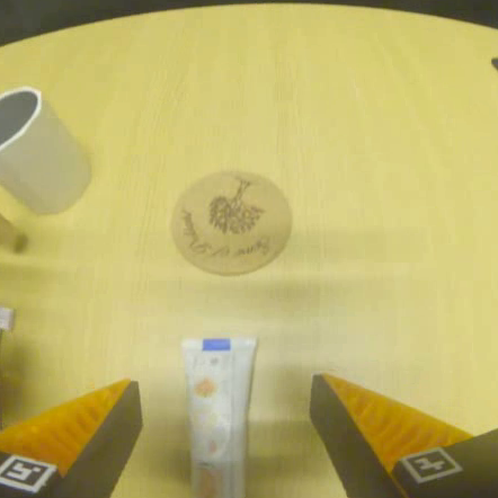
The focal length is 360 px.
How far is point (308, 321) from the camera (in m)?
0.23
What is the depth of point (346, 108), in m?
0.33
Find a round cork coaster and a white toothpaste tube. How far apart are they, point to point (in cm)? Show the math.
Round cork coaster: pixel (233, 210), depth ≈ 27.9 cm
White toothpaste tube: pixel (218, 356), depth ≈ 21.8 cm
Gap across the image ≈ 10.9 cm
Depth gap = 27.9 - 21.8 = 6.1 cm
Total distance = sqrt(gap across the image^2 + depth gap^2) = sqrt(10.9^2 + 6.1^2) = 12.5 cm
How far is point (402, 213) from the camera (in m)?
0.27
